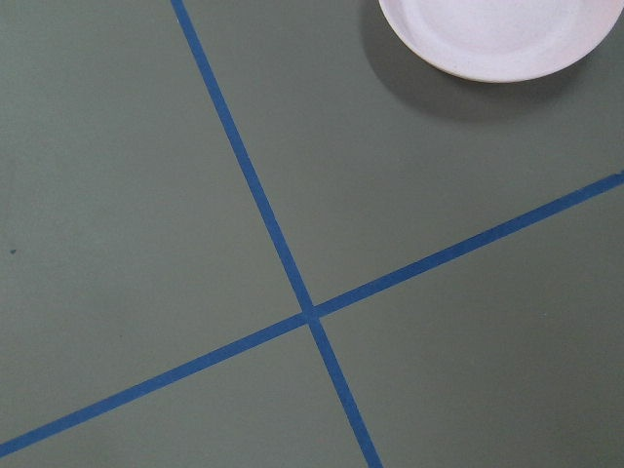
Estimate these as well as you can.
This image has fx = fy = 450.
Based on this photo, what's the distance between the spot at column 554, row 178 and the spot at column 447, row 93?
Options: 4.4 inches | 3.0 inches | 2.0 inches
4.4 inches

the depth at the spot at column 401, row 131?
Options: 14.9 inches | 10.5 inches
14.9 inches

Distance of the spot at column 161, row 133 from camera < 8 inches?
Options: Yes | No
No

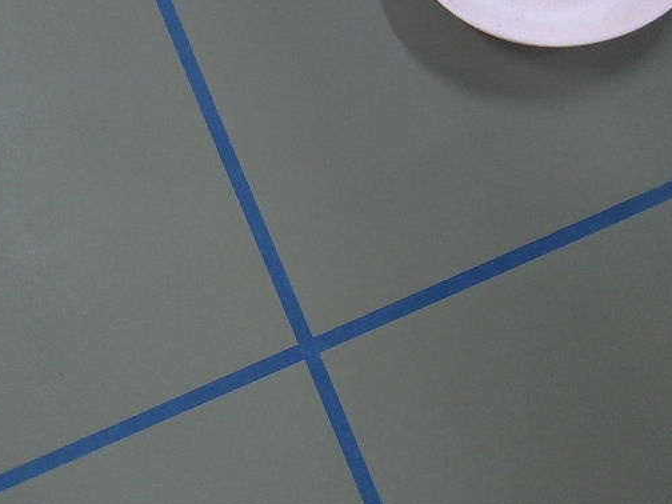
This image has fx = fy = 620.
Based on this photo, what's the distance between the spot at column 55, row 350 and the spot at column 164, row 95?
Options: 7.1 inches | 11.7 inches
7.1 inches

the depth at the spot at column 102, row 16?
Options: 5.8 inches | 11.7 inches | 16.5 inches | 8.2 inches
16.5 inches

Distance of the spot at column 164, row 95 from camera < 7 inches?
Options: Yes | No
No

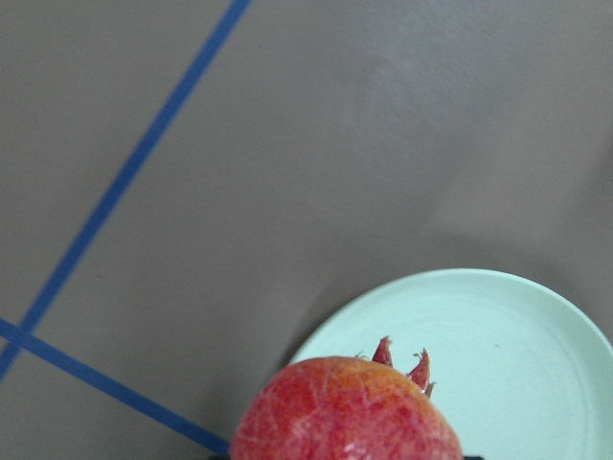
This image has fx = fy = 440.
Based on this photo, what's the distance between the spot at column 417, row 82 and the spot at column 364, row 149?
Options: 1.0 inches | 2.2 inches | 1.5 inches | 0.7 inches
2.2 inches

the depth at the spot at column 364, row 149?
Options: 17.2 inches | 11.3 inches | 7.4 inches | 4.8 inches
11.3 inches

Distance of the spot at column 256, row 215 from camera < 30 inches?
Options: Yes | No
Yes

